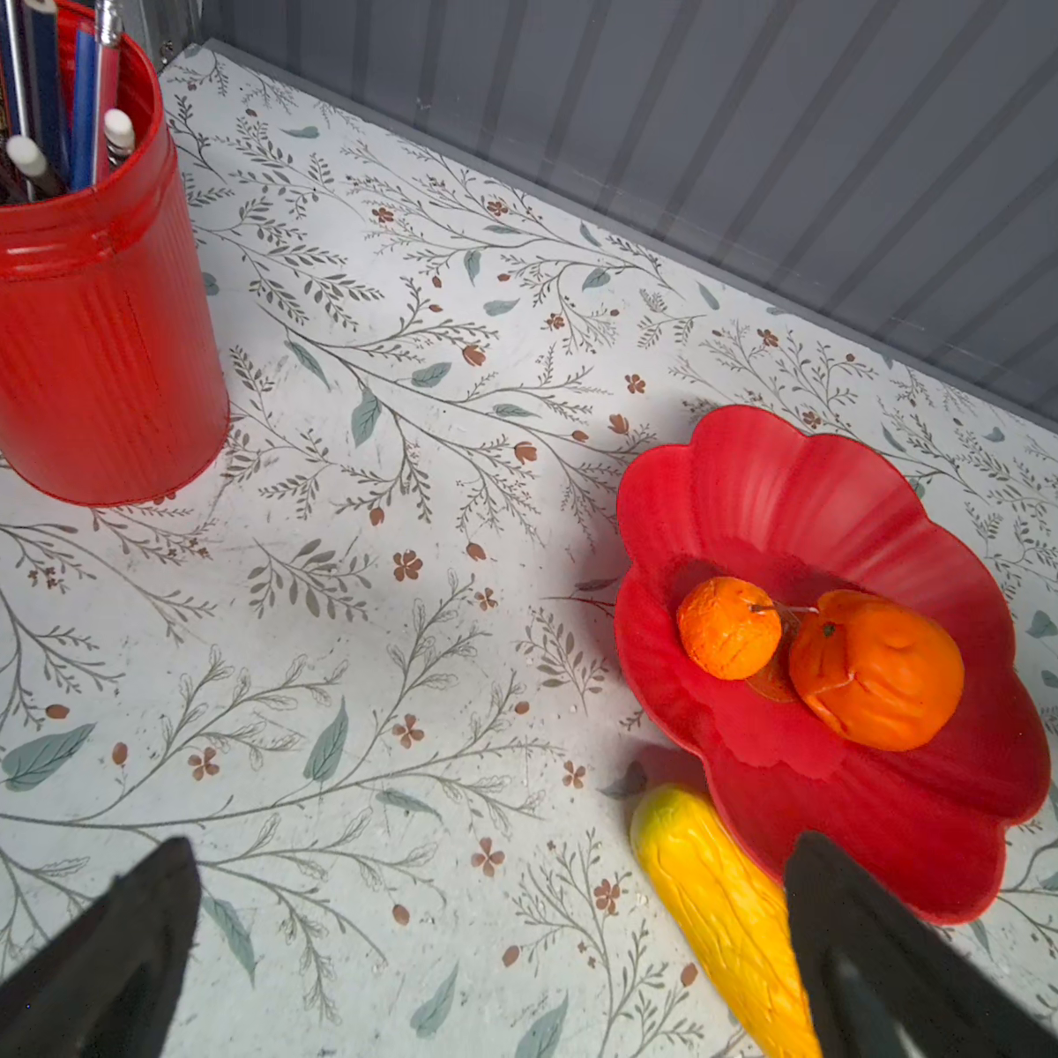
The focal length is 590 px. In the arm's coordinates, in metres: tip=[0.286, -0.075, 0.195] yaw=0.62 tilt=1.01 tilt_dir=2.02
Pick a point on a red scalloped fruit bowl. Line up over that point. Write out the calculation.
Red scalloped fruit bowl: pixel (769, 504)
Spot straight below the gripper: (372, 888)
Error right in the picture ≈ 0.231 m
Error up in the picture ≈ 0.196 m
Picture right, in the arm's axes = (cos(yaw), sin(yaw)) = (cos(0.62), sin(0.62)) = (0.814, 0.581)
Picture up, in the arm's axes = (-sin(yaw), cos(yaw)) = (-0.581, 0.814)
Move = error right × picture right + error up × picture up = 0.231 × (0.814, 0.581) + 0.196 × (-0.581, 0.814) = (0.074, 0.294) m
Goal = tip + move = (0.286, -0.075) + (0.074, 0.294) = (0.360, 0.219) m
Length of the move = √(0.074² + 0.294²) = 0.303 m
Lined up before moving (within 0.02 m)? 0.303 ≥ 0.02, so no
